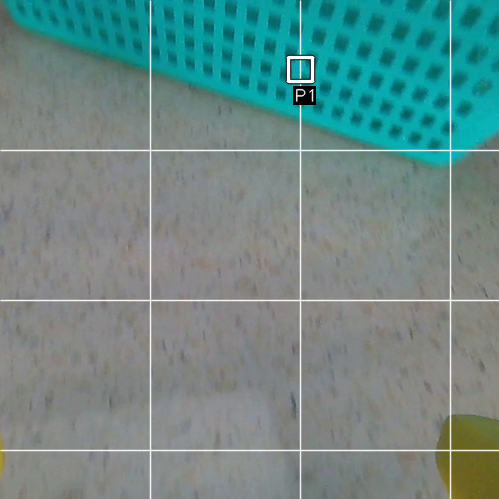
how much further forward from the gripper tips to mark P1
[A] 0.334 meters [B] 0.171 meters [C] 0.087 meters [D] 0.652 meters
[B]
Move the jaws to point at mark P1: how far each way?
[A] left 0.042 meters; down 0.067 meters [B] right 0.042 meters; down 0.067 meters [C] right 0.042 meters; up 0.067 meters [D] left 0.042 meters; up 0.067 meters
[C]
